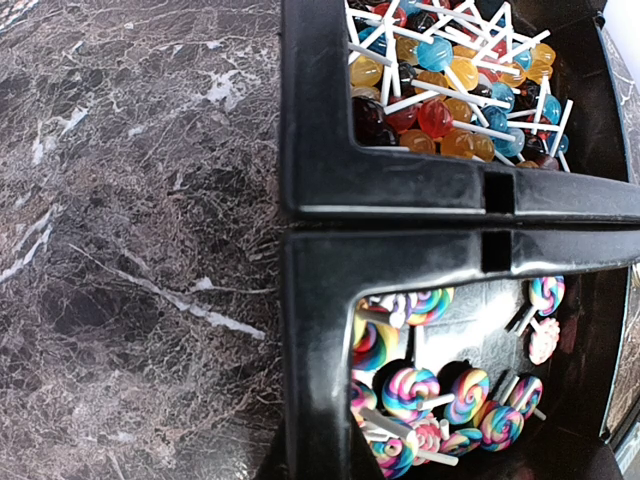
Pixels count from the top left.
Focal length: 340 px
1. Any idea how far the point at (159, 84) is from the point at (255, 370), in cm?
17.1 centimeters.
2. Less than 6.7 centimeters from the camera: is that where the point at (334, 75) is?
Yes.
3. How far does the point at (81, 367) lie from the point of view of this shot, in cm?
14.6 centimeters.
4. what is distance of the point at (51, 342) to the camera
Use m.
0.143 meters.
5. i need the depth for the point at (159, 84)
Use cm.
17.3 centimeters.
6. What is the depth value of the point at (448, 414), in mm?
126 millimeters.
